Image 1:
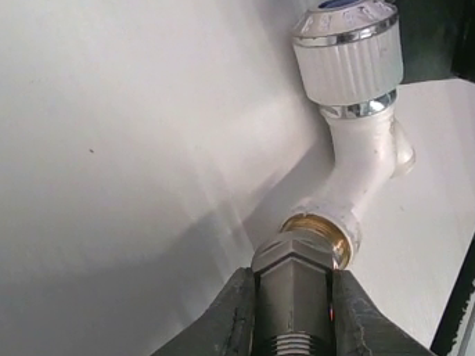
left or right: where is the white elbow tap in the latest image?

right

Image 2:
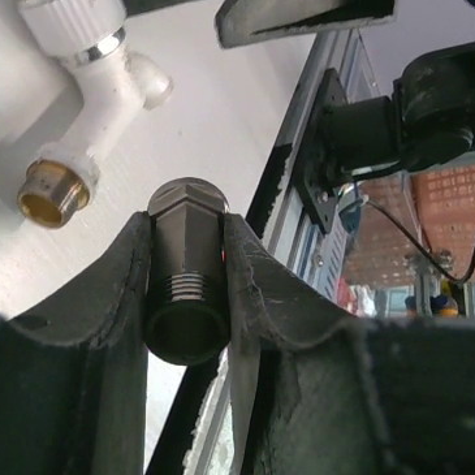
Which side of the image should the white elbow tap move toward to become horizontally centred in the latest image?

right

